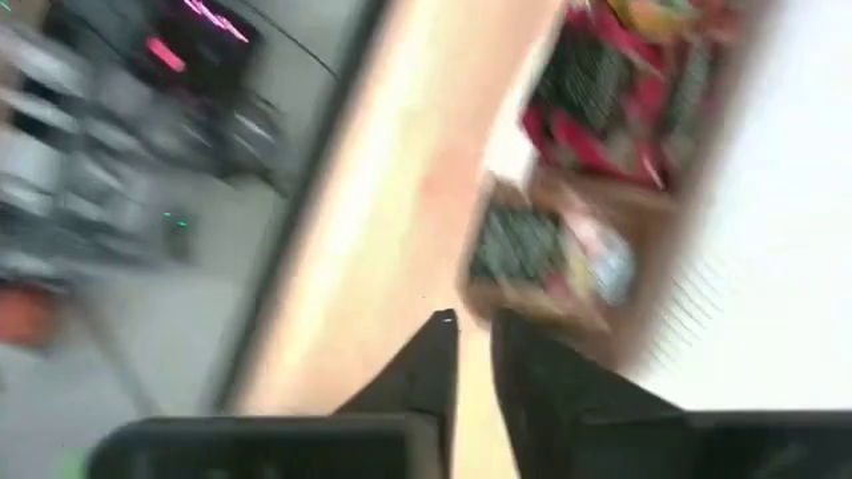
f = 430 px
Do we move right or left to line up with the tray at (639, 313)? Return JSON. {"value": "right"}
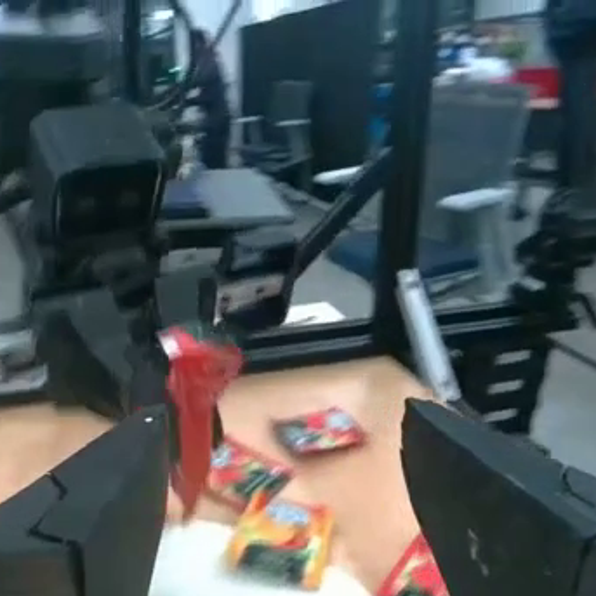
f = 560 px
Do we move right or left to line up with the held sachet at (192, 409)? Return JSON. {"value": "left"}
